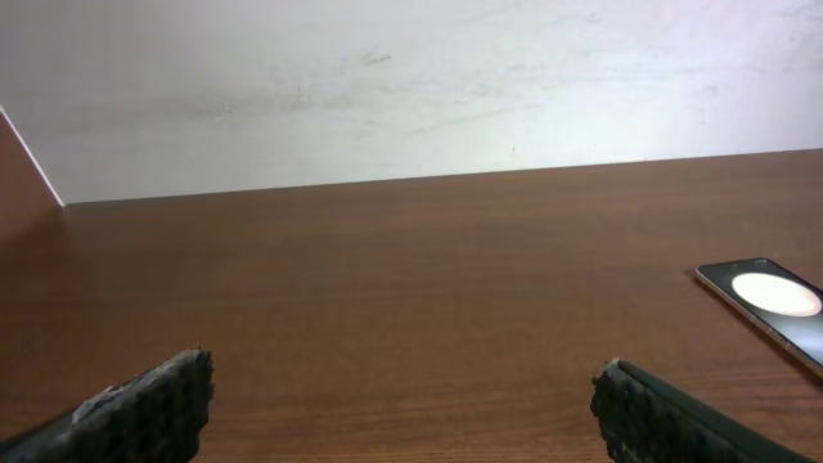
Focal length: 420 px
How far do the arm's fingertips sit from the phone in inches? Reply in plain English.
The separation between the fingertips and the phone measures 14.9 in.
